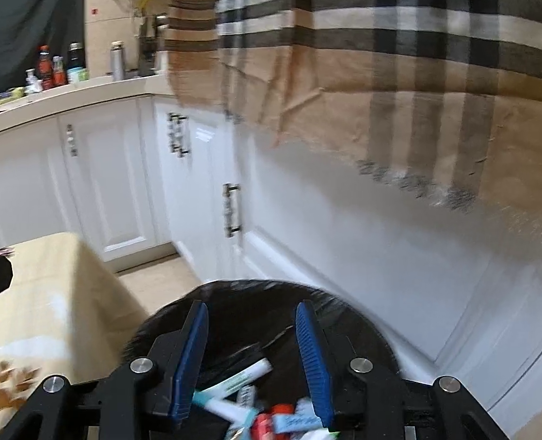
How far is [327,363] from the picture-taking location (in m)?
0.079

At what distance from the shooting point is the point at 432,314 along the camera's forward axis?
283 mm

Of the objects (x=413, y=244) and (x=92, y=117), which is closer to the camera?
(x=413, y=244)

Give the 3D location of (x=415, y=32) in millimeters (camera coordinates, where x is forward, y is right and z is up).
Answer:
(168, 107, 138)

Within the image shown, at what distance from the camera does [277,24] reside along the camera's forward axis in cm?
27.3

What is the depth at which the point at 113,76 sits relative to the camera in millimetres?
1197

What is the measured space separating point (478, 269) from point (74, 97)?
109.2cm

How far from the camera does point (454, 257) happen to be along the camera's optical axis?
25.0 cm

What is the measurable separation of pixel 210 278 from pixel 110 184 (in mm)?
523

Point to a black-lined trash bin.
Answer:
(354, 335)

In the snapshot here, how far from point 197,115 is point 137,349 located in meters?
0.552

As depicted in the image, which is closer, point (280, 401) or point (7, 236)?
point (280, 401)

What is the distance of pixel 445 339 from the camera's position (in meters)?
0.271

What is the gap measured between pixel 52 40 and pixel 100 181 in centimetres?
91.8

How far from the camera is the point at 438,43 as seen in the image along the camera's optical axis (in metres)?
0.160

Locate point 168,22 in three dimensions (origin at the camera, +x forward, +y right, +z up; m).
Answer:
(0.391, -0.160, 0.327)

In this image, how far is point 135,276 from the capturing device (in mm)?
1160

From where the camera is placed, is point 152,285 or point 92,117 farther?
point 152,285
